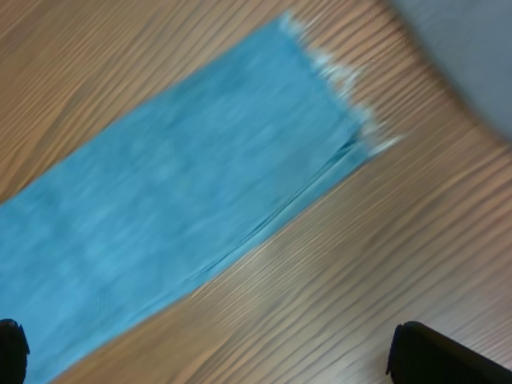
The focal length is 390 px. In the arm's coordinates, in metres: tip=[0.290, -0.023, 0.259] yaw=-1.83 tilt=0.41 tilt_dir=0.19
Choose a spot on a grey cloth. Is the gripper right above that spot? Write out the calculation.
Grey cloth: pixel (507, 33)
Going straight down, the gripper lands at: (264, 220)
Gap right in the picture ~ 0.177 m
Gap up in the picture ~ 0.147 m
Picture right, in the arm's axes = (cos(yaw), sin(yaw)) = (cos(-1.83), sin(-1.83)) = (-0.256, -0.967)
Picture up, in the arm's axes = (-sin(yaw), cos(yaw)) = (0.967, -0.256)
Move = gap right * picture right + gap up * picture up = 0.177 * (-0.256, -0.967) + 0.147 * (0.967, -0.256) = (0.097, -0.209) m
Goal = tip + move = (0.290, -0.023) + (0.097, -0.209) = (0.387, -0.232) m
Length of the move = sqrt(0.097**2 + (-0.209)**2) = 0.230 m
Lined up (within 0.02 m)? 0.230 >= 0.02, so no
